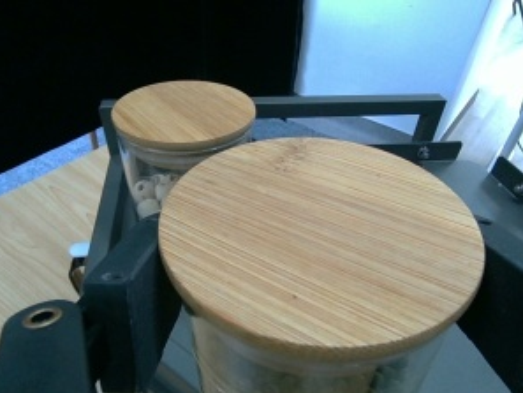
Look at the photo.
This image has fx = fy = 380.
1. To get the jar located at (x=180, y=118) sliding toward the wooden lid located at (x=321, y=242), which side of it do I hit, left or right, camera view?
Left.
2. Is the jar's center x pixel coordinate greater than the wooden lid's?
No.
